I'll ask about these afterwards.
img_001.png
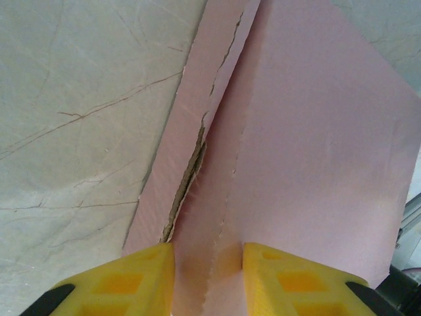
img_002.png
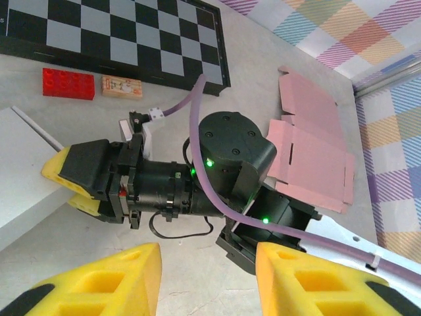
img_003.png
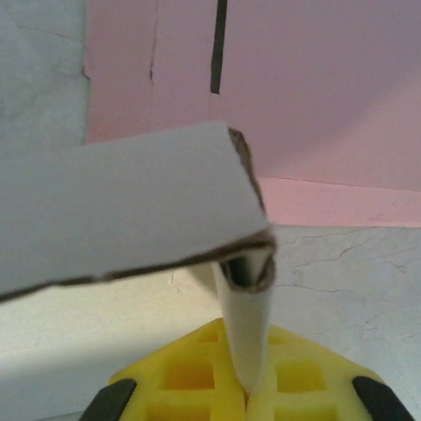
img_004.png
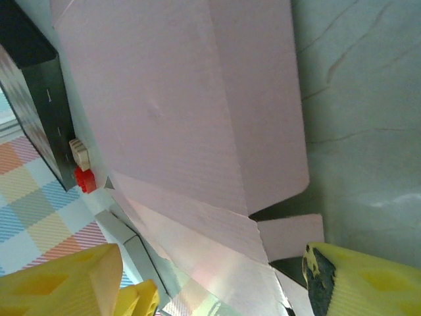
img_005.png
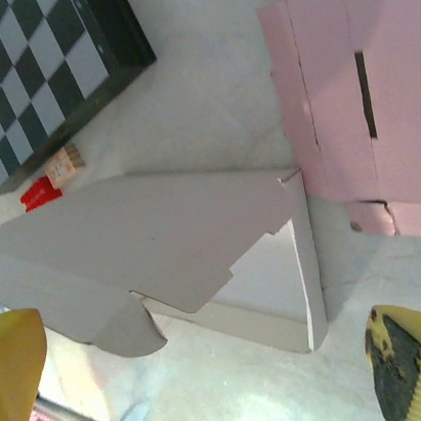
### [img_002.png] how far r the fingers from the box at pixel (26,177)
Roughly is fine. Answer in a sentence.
From the end effector fingertips to the box at pixel (26,177) it is 23 centimetres.

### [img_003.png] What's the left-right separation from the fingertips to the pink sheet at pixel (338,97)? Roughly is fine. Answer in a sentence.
Seen from the wrist camera, the pink sheet at pixel (338,97) is offset from the fingertips by 6 centimetres to the right.

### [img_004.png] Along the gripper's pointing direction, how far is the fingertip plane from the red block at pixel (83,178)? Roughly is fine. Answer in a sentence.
Only counting the approach direction, the red block at pixel (83,178) is forward of the fingertip plane by 33 centimetres.

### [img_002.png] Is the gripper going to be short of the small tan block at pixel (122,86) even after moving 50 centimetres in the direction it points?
No.

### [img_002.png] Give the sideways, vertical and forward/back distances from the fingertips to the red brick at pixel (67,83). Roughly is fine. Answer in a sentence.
The end effector reaches the red brick at pixel (67,83) with its fingertips after moving 19 centimetres to the left, 1 centimetre up and 29 centimetres forward.

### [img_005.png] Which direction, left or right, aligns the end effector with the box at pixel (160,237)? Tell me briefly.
The box at pixel (160,237) lies to the gripper's left.

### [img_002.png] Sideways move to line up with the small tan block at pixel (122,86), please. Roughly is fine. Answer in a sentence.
In the left-right direction, the small tan block at pixel (122,86) is displaced from the claw by 13 centimetres to the left.

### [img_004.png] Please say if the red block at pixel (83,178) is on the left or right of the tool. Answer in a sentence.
Compared with the jaws, the red block at pixel (83,178) is off to the left.

